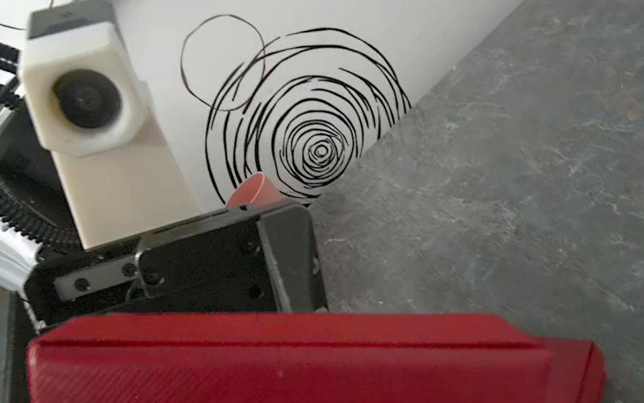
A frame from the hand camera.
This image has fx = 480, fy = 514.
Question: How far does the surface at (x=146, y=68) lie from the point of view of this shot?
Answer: 26.6 inches.

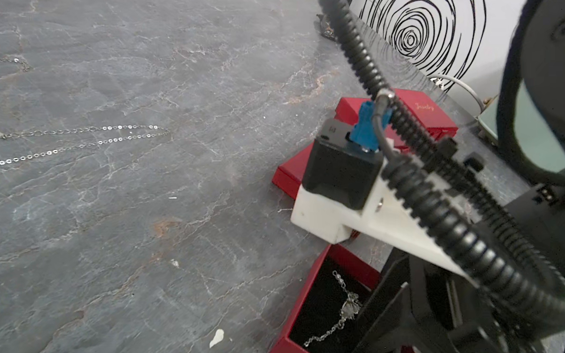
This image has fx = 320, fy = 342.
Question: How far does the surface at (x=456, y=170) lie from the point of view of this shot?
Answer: 5.2 inches.

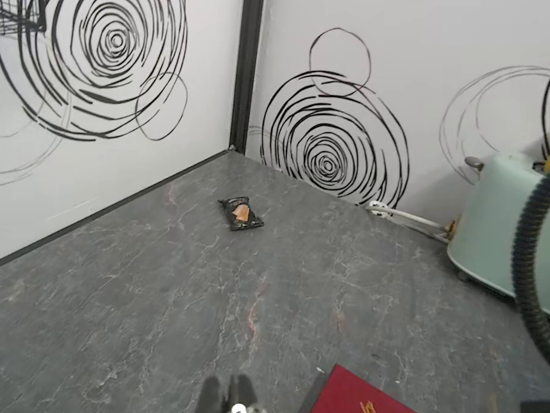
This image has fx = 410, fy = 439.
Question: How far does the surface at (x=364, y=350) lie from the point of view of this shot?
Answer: 19.8 inches.

